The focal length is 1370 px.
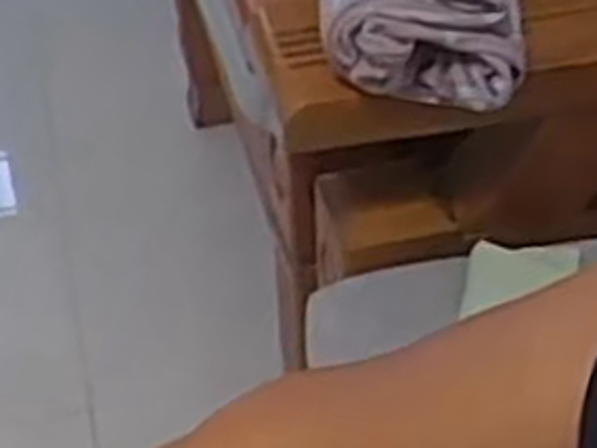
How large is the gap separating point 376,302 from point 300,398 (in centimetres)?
46.1

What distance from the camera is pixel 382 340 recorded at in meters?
0.879

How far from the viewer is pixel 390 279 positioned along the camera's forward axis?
87.7cm

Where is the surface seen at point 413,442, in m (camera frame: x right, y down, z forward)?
(0.032, 0.061, 0.384)

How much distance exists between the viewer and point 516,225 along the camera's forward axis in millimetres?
876

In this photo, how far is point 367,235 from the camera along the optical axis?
87.5cm

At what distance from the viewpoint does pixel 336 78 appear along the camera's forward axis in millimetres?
797

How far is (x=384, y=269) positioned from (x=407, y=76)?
0.501ft

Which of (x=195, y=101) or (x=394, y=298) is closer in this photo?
(x=394, y=298)

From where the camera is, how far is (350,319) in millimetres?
876

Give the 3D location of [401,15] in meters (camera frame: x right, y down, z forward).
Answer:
(0.056, -0.114, 0.750)

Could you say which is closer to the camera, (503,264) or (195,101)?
(503,264)

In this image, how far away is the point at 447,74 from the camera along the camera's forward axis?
0.767 m

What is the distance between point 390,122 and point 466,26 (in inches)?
3.23

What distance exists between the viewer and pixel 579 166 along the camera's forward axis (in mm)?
859

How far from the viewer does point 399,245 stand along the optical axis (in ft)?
2.871

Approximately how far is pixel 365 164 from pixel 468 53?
17.0cm

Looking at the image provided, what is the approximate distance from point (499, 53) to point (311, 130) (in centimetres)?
11.8

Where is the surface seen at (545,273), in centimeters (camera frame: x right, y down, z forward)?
(15.3, 3.0, 85.7)

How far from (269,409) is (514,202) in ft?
1.549
